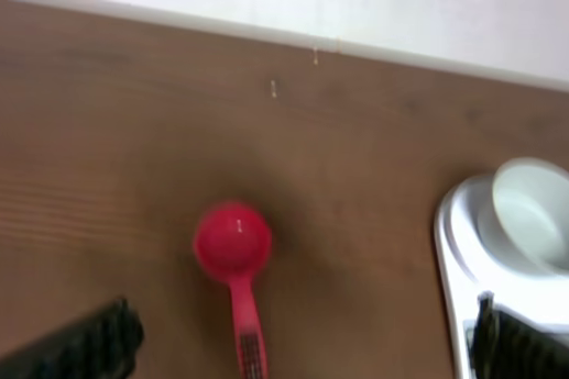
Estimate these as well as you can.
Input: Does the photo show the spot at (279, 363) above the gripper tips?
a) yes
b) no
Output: b
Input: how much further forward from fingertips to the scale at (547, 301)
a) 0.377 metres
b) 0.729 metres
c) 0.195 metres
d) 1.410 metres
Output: c
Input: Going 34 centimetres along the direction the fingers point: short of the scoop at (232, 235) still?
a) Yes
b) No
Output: b
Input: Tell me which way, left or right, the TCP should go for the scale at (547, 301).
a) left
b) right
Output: b
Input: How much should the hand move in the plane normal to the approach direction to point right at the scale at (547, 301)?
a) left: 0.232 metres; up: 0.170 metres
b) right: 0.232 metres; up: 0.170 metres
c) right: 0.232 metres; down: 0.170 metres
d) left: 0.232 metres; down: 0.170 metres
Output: c
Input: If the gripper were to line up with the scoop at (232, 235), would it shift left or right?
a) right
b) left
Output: b
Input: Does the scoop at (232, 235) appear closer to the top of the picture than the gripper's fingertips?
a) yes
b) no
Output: a
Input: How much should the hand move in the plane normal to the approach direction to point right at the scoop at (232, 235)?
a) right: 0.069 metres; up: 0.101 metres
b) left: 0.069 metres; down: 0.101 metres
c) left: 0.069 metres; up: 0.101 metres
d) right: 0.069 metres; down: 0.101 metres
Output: b
